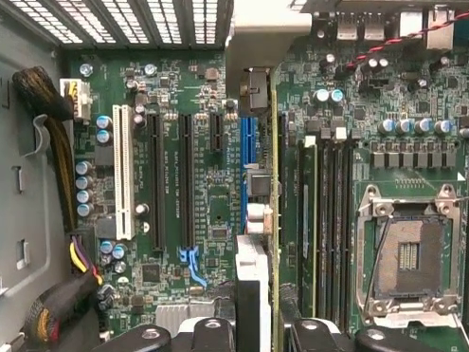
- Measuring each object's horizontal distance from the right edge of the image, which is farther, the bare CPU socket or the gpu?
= the gpu
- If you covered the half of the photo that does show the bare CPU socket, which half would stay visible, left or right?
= left
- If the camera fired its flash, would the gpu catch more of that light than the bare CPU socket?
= yes
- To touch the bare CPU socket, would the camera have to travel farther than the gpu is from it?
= yes
